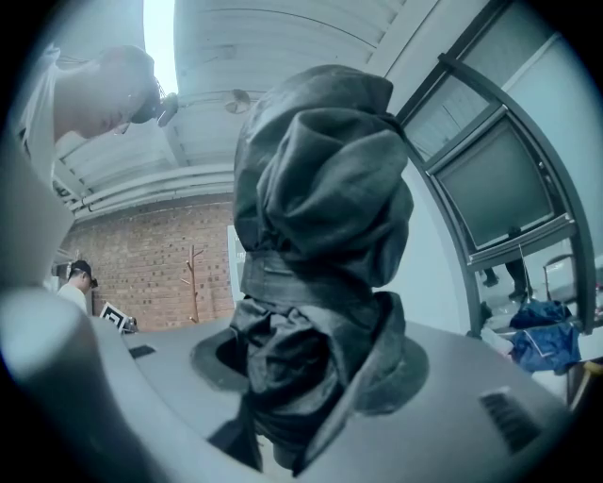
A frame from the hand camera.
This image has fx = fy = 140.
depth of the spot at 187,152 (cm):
124.4
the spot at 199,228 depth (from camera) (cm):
138.4
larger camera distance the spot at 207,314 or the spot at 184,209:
spot at 184,209
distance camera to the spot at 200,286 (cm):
119.6
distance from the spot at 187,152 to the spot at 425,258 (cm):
255.6
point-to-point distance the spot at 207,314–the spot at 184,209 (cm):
123.3
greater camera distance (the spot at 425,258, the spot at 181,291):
spot at 181,291
